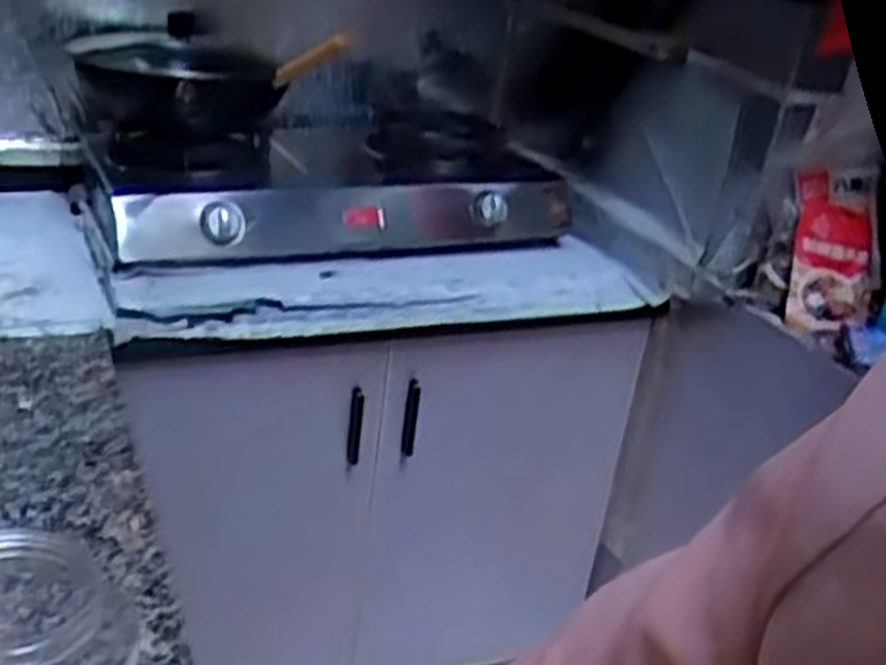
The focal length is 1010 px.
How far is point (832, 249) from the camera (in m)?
1.280
